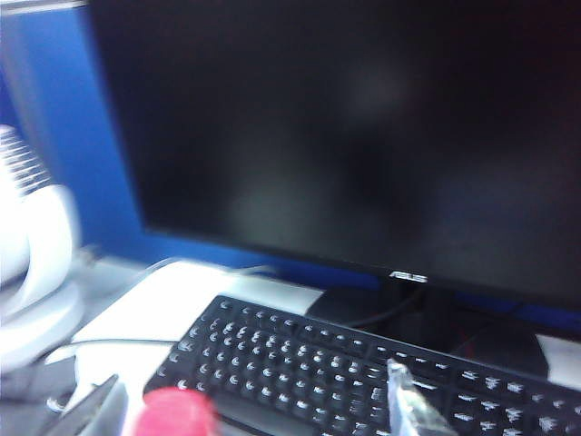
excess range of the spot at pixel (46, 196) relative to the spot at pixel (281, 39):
194 mm
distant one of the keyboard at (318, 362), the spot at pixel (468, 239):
the keyboard at (318, 362)
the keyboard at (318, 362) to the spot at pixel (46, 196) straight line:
374 mm
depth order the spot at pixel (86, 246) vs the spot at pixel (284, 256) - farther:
the spot at pixel (86, 246)
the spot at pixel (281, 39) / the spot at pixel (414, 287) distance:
261 mm
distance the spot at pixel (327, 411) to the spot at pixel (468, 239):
192 mm
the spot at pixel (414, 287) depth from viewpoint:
412 mm
